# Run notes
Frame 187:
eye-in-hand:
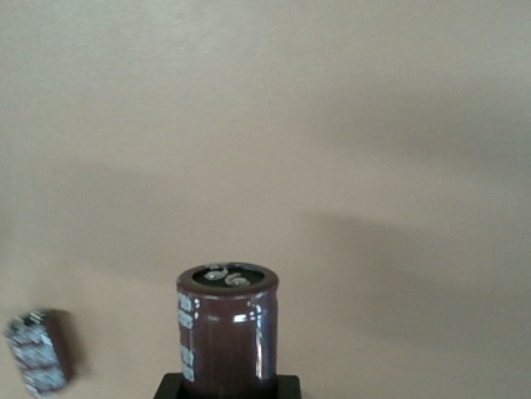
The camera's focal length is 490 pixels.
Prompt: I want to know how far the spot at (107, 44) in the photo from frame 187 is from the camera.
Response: about 9.9 in

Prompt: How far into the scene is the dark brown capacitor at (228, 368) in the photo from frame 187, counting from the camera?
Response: about 5.5 in

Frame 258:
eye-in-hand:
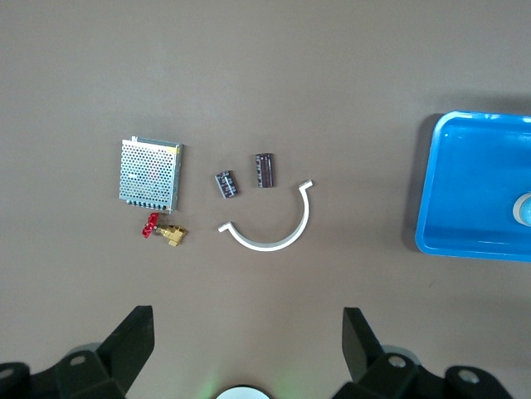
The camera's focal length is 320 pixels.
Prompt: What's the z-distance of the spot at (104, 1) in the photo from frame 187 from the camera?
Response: about 9.7 in

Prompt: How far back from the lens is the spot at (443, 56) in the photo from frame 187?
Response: about 9.2 in

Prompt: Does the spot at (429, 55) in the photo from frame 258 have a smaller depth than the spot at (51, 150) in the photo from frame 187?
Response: no

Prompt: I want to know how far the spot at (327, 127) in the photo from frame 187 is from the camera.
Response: about 9.8 in

